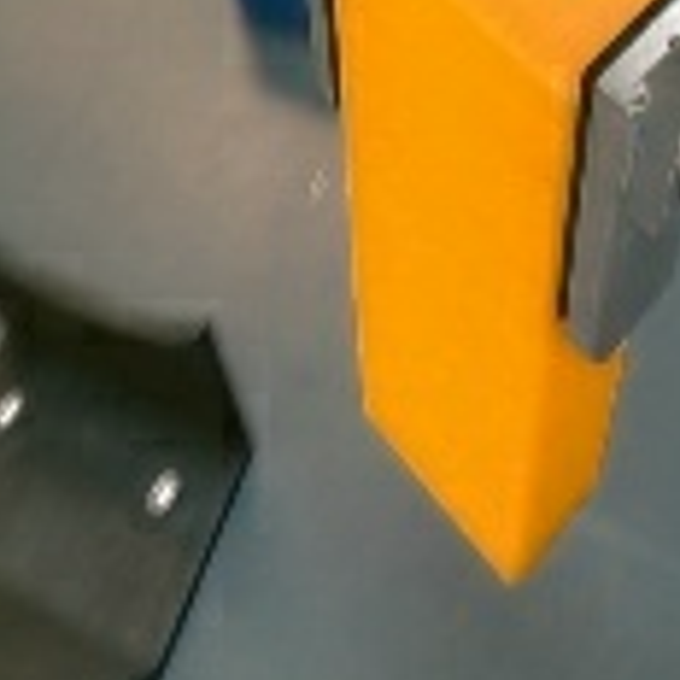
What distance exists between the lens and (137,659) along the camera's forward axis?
0.346 m

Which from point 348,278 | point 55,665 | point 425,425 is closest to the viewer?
point 425,425

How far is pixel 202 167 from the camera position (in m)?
0.444

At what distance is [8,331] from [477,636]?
22.1 centimetres

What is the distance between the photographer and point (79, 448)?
0.385m

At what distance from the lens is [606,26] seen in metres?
0.110

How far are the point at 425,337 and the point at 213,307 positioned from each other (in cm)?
26.3

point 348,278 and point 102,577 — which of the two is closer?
point 102,577

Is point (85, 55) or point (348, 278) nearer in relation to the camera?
point (348, 278)

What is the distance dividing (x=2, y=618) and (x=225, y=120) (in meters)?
0.201

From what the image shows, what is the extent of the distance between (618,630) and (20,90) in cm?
34.9

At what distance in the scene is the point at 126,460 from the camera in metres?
0.380

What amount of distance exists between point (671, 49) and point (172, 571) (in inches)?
11.43

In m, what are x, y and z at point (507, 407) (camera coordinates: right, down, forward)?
(0.028, 0.008, 0.148)

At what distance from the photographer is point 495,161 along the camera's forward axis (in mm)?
123

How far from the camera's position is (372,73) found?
0.137 metres

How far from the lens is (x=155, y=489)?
367mm

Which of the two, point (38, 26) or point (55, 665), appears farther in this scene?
point (38, 26)

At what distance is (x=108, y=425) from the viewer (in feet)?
1.272

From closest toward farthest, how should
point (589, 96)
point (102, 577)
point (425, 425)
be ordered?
1. point (589, 96)
2. point (425, 425)
3. point (102, 577)

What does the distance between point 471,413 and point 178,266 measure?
284 millimetres

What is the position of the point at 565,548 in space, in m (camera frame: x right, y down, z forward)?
(0.087, 0.060, 0.346)

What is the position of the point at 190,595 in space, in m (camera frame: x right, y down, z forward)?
(-0.056, 0.073, 0.358)
